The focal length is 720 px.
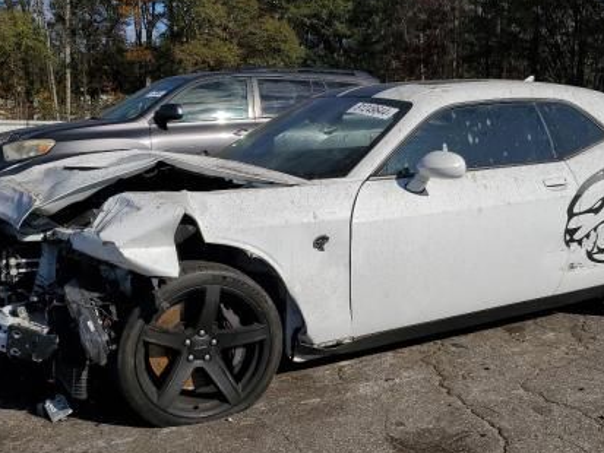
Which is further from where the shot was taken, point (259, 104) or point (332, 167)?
point (259, 104)

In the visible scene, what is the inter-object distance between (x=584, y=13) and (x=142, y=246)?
3648 cm

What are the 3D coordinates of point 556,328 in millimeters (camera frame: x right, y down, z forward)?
(1551, 620, 4249)

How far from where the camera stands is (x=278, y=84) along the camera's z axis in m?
8.07

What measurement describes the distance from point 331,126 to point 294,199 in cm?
85

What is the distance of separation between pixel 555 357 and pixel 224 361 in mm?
1820

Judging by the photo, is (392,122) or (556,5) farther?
(556,5)

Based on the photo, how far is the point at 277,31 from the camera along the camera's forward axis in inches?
1581

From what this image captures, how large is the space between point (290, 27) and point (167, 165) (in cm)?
4225

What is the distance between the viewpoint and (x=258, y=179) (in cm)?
329

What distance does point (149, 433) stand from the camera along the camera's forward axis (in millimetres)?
3034

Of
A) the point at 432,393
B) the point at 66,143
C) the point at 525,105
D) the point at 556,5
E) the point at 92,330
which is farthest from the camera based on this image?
the point at 556,5

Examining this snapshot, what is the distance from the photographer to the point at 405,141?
3512 mm

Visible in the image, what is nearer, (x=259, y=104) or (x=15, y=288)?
(x=15, y=288)

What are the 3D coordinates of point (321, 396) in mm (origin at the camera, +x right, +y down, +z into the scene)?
(91, 803, 3361)

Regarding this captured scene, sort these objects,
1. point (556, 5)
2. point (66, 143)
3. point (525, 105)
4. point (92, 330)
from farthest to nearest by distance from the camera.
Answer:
point (556, 5)
point (66, 143)
point (525, 105)
point (92, 330)

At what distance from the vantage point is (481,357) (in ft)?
12.4

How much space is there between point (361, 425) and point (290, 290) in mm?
661

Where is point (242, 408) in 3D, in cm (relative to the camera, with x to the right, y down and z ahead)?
(-26, 80, 315)

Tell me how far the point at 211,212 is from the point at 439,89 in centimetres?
155

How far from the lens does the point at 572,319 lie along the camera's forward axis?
4.40 metres

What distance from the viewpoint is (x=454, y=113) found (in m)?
3.72

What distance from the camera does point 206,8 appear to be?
3942 centimetres
